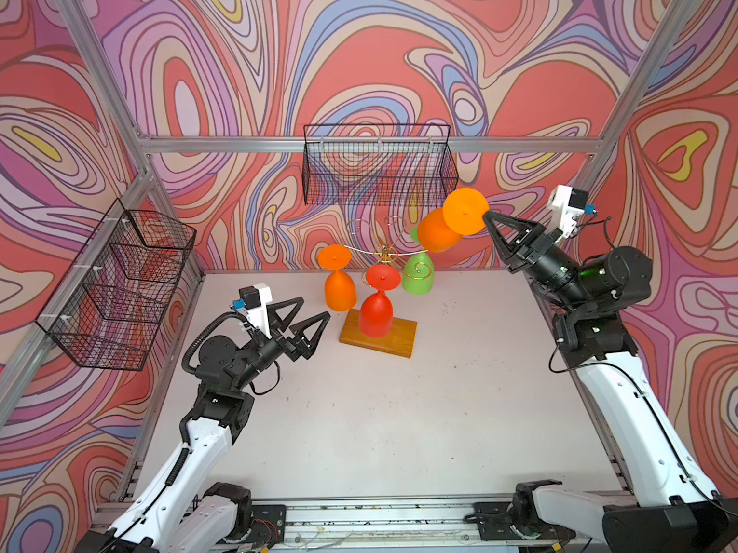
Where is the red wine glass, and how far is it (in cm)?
(375, 309), 79.9 cm
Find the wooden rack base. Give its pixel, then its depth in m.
(401, 339), 1.043 m
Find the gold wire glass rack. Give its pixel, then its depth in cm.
(394, 226), 116.0 cm
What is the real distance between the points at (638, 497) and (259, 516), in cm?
66.1
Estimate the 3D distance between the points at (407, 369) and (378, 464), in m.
0.266
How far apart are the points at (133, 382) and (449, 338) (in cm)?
86.9
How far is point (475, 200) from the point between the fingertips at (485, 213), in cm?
2.6
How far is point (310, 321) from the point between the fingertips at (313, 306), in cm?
6.7
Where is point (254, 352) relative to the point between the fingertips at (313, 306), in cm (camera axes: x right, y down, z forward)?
-9.5, 7.8, -6.6
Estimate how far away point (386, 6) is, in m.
0.754
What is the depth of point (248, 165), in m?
0.991
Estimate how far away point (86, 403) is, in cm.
75.2
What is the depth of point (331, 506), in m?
0.775
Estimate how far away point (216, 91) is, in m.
0.852
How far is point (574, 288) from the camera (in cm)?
51.7
